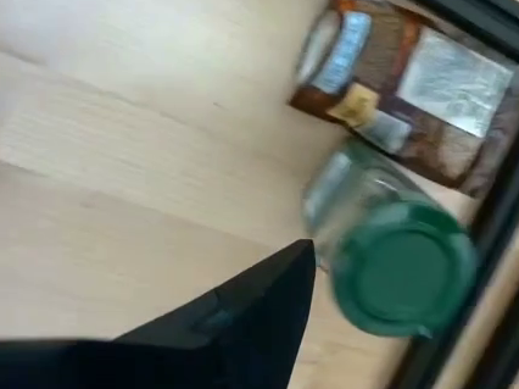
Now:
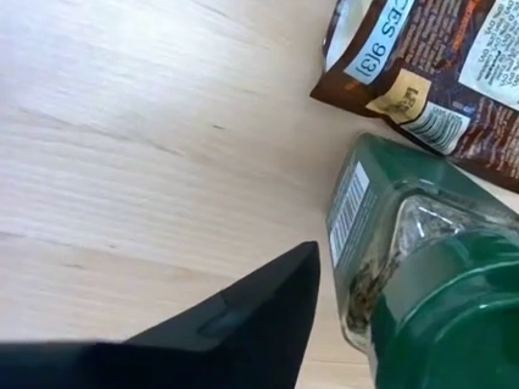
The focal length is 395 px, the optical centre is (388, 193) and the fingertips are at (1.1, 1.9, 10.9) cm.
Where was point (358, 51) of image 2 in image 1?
[323, 69]
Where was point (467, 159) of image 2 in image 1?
[408, 157]
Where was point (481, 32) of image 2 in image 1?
[414, 61]
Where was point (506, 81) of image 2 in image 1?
[435, 97]
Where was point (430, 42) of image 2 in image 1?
[376, 65]
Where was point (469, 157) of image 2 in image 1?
[410, 156]
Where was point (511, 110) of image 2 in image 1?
[440, 120]
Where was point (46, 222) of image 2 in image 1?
[69, 167]
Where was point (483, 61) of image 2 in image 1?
[416, 82]
